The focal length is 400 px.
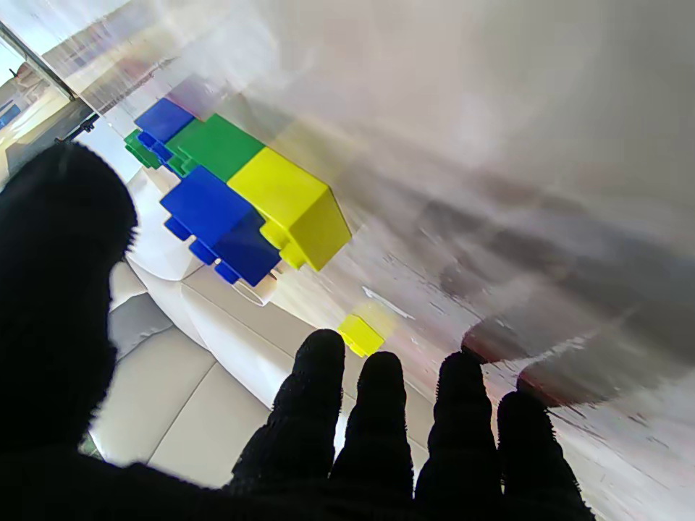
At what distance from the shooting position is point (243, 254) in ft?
0.432

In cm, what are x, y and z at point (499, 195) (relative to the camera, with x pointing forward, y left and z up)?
(6.6, -2.5, 1.1)

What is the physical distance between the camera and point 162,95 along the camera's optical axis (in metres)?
0.173

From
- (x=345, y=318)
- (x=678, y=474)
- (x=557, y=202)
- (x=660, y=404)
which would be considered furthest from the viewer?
(x=345, y=318)

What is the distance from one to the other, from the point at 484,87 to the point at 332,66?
31mm

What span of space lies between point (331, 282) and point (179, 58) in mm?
175

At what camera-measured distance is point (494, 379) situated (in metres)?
0.158

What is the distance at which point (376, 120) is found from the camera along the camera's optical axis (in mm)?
75

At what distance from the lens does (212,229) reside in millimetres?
125

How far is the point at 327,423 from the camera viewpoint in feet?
0.354

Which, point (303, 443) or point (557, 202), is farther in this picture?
point (303, 443)

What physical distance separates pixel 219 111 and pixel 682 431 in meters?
0.153

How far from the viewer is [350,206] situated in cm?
12.0

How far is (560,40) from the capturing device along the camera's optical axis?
40 mm

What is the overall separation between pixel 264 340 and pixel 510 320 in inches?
22.76

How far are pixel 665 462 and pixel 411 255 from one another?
0.289 feet

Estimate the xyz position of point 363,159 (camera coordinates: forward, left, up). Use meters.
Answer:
(0.090, -0.004, 0.023)

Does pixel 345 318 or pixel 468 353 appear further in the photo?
pixel 345 318

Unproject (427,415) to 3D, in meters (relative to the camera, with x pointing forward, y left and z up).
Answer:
(0.475, -0.097, -0.188)

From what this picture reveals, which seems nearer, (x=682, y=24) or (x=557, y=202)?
(x=682, y=24)

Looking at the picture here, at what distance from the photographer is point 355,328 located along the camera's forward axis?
33.0 centimetres

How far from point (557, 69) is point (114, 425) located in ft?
2.521

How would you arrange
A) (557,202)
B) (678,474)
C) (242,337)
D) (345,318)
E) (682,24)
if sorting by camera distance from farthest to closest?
(242,337)
(345,318)
(678,474)
(557,202)
(682,24)
